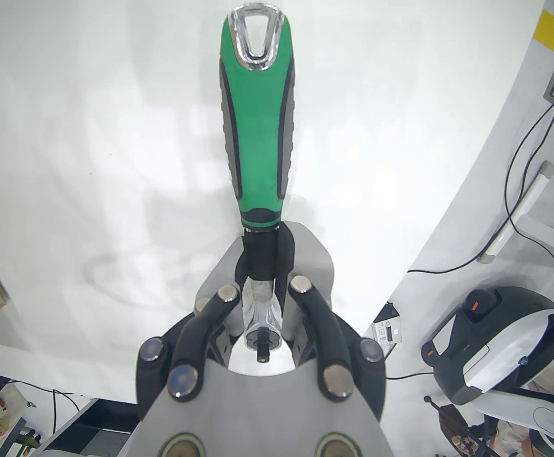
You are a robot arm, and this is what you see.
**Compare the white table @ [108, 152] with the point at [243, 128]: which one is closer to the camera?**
point at [243, 128]

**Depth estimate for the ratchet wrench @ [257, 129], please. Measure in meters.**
0.074

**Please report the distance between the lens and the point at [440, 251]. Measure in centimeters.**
85.2

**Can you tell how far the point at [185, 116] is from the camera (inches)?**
3.9

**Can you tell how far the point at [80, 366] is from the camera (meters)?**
0.210

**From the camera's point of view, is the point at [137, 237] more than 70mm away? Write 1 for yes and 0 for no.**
1

